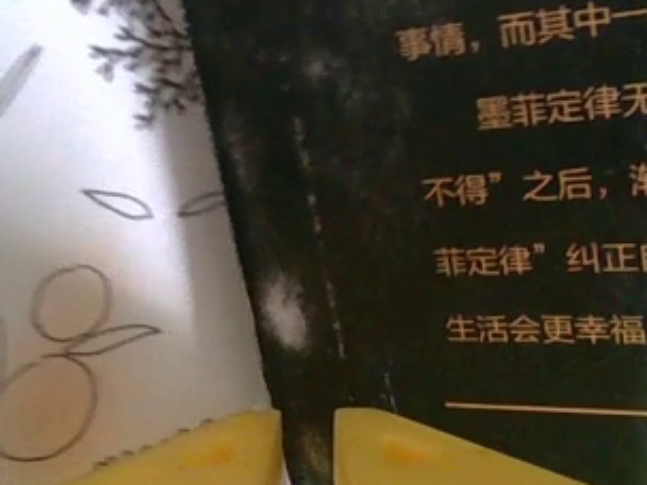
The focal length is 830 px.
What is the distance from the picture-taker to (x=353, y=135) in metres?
0.09

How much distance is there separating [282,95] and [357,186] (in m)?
0.01

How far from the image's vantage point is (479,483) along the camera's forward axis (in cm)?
7.6

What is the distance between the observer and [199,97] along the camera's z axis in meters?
0.09

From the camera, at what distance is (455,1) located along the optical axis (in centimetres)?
7.9

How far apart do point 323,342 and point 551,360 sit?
0.084 ft

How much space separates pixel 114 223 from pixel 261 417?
2.6 cm

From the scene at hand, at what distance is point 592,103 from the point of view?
0.08 metres

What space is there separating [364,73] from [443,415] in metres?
0.04

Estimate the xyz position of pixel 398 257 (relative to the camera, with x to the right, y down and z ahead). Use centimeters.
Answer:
(0.8, 0.1, 9.2)

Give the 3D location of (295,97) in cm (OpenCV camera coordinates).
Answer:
(-0.3, -1.6, 8.9)

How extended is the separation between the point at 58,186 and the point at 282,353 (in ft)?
0.11

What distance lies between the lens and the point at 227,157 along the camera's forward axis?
0.09 m

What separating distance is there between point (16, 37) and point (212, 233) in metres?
0.03

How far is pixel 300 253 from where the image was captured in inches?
3.76

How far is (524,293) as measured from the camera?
0.09 meters

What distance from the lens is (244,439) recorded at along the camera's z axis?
0.09 metres

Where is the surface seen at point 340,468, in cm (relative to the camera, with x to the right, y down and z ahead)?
(0.2, 2.1, 8.3)
